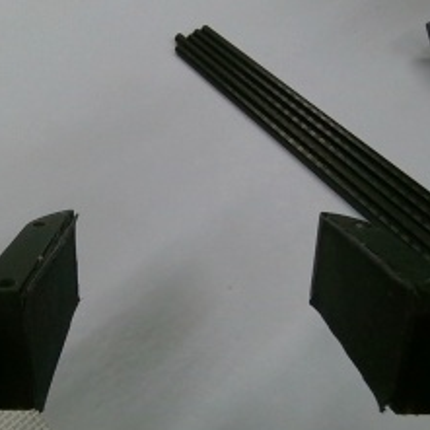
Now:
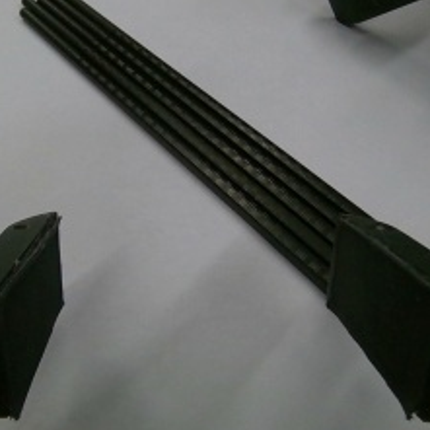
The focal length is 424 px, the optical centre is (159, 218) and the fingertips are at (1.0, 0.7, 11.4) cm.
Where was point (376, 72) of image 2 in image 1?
out of view
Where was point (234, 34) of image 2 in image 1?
[347, 67]
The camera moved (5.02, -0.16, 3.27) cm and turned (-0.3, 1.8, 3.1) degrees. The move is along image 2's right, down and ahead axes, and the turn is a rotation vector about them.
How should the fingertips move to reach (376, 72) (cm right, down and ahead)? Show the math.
In image 1: out of view, so can't triangulate
Depth ≈ 16.4 cm
Right of the camera = (x − centre x) × depth ÷ focal length = (376 − 159) × 16.4 ÷ 424 = 8.4 cm
Down from the camera = (y − centre y) × depth ÷ focal length = (72 − 218) × 16.4 ÷ 424 = -5.6 cm
From the fingertips = (right, down, depth) − fingertips = (8.4, -5.6, 16.4) − (1.0, 0.7, 11.4) = (7.4, -6.3, 5.0) cm
Is that point where the fingertips would close? no
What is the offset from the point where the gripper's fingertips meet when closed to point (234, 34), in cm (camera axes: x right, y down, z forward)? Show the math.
In image 1: (347, 67)
Lens distortion: small
Without the rotation = (347, 67) rotated by (0.3, -1.8, -3.1) degrees = (323, 57)
Disparity in x = 323 − 234 = 89 px
Pixels from centre = 323 − 159 = 164 px
Depth = (focal length × move right − pixels from centre × move ahead) ÷ disparity = (424 × 5.02 − 164 × 3.27) ÷ 89 = (2128.48 − 536.28) ÷ 89 = 1592.2 ÷ 89 = 17.9 cm
Right of the camera = (x − centre x) × depth ÷ focal length = (234 − 159) × 17.9 ÷ 424 = 3.2 cm
Down from the camera = (y − centre y) × depth ÷ focal length = (34 − 218) × 17.9 ÷ 424 = -7.8 cm
From the fingertips = (right, down, depth) − fingertips = (3.2, -7.8, 17.9) − (1.0, 0.7, 11.4) = (2.2, -8.5, 6.5) cm
Is that point where the fingertips would close? no
